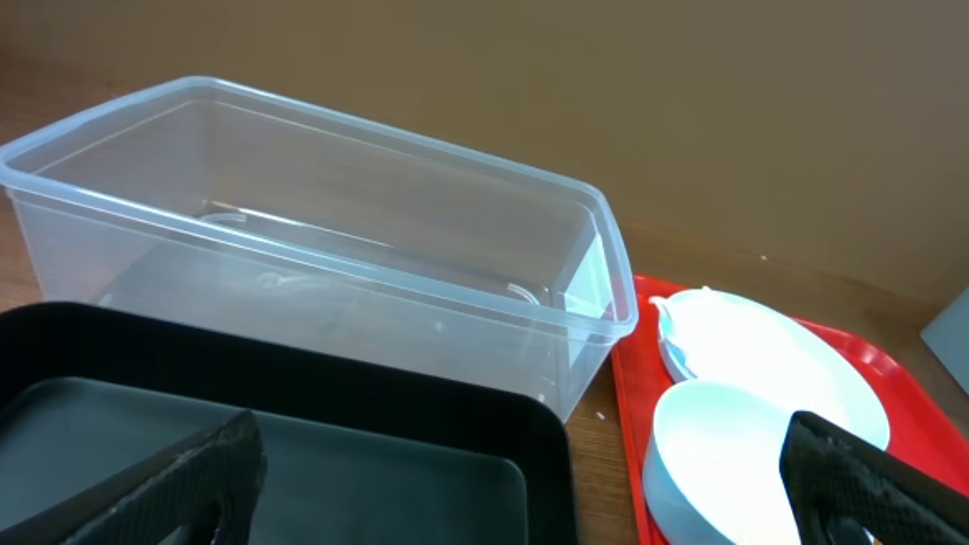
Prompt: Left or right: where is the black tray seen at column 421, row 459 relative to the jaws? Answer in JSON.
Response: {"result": "left"}

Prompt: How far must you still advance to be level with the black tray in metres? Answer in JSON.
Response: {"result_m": 0.13}

